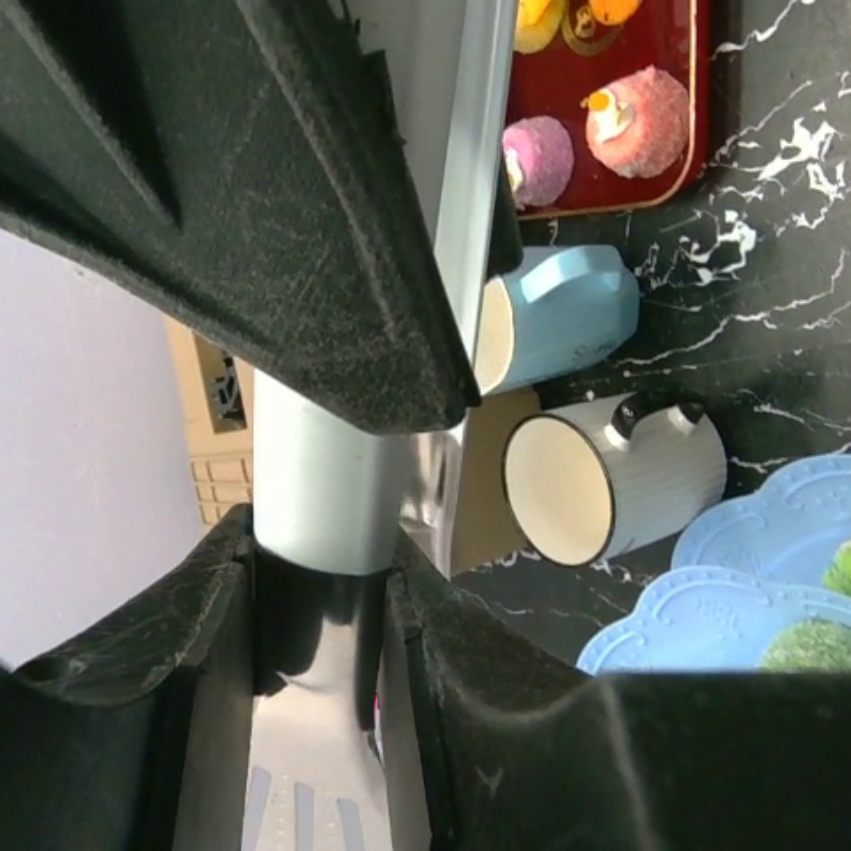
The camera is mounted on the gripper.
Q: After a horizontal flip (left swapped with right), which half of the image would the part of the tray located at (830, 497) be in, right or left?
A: Left.
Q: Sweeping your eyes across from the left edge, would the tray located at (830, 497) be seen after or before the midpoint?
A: After.
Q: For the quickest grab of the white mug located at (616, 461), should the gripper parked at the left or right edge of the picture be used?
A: Right.
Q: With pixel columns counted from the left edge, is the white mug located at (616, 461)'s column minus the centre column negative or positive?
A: Positive.
